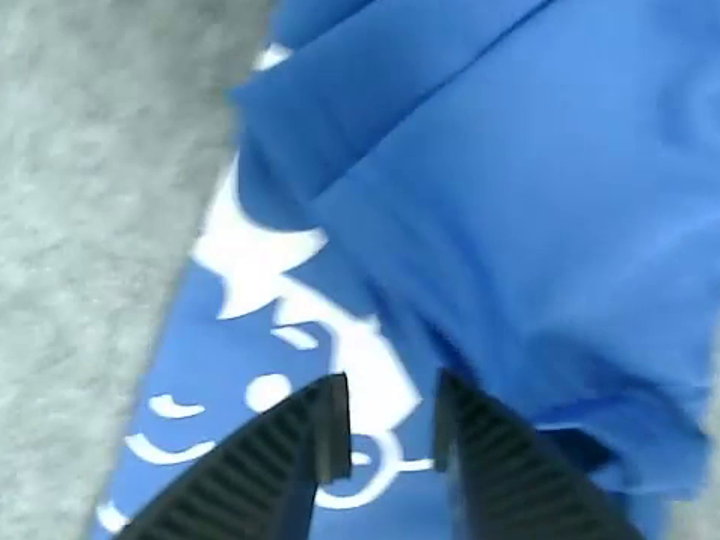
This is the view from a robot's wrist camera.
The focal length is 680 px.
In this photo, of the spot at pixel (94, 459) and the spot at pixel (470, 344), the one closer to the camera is the spot at pixel (470, 344).
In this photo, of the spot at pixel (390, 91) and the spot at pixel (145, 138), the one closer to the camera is the spot at pixel (390, 91).
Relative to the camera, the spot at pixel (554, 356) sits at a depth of 16.5 centimeters.
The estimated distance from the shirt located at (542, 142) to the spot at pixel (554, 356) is 5.2 centimeters.
